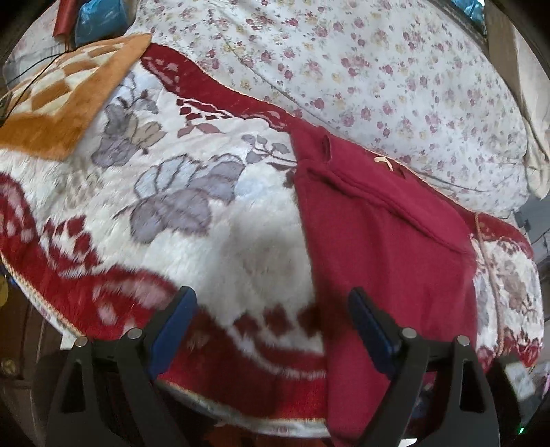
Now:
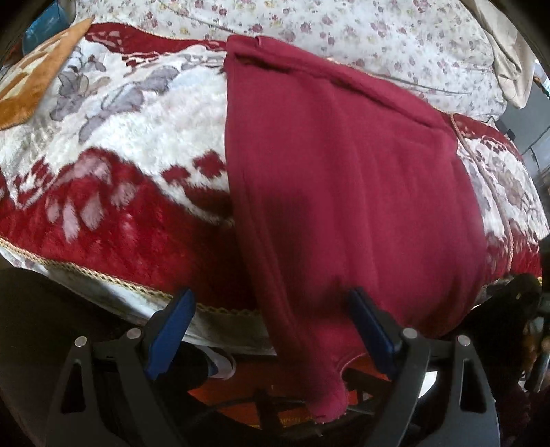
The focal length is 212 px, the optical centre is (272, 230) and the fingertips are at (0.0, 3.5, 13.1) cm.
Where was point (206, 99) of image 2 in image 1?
[275, 230]
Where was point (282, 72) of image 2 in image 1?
[347, 197]
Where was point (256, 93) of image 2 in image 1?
[325, 229]
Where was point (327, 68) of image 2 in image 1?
[387, 197]
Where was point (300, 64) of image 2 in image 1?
[364, 191]
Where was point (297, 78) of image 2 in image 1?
[360, 209]
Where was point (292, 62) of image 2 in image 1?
[358, 188]
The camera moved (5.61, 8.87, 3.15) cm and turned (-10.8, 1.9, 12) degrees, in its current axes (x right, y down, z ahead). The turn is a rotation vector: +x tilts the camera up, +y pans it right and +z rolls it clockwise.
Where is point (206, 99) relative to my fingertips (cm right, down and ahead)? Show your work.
In image 1: (275, 230)
Lens distortion: too large to triangulate
Depth by eye ≈ 16.8 cm
Right of the camera ≈ -6.3 cm
Down from the camera ≈ -12.6 cm
Offset = (right, down, depth) - fingertips = (-6.3, -12.6, 16.8) - (0.0, 3.5, 13.1) = (-6.3, -16.1, 3.7) cm
Between the fingers? no
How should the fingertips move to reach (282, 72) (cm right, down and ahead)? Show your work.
In image 1: (347, 197)
Lens distortion: too large to triangulate
Depth by eye ≈ 19.8 cm
Right of the camera ≈ 1.2 cm
Down from the camera ≈ -18.6 cm
Offset = (right, down, depth) - fingertips = (1.2, -18.6, 19.8) - (0.0, 3.5, 13.1) = (1.2, -22.1, 6.7) cm
Between the fingers? no
